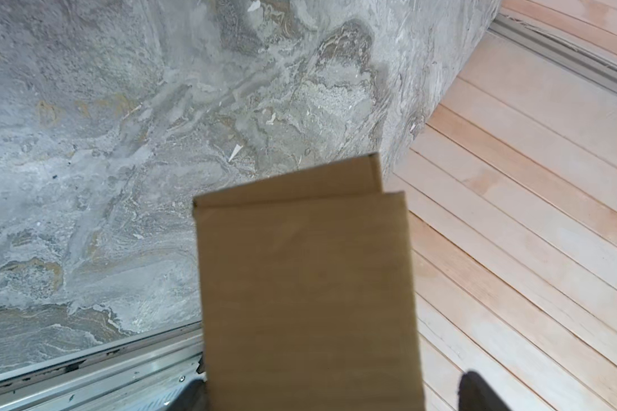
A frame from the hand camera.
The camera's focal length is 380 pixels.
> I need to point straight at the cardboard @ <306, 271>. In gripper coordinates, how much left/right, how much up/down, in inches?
Left 0.2 in, up 1.1 in.
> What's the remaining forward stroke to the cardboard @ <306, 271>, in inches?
Around 0.4 in.
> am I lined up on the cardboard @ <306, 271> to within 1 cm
No.
